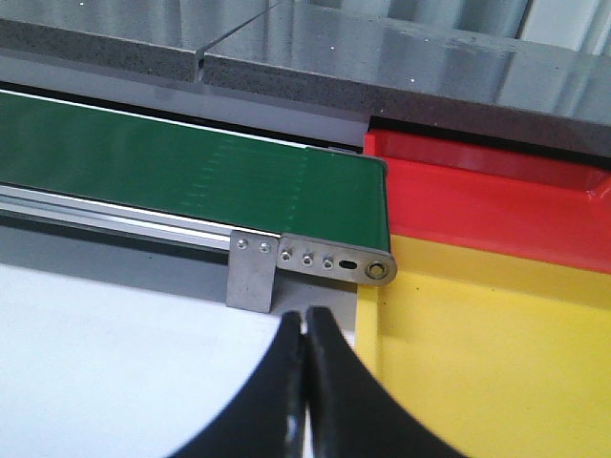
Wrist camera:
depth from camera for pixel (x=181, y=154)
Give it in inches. 15.6 in.
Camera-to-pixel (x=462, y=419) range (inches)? 11.6 in.
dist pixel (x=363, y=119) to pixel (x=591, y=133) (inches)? 10.7 in.
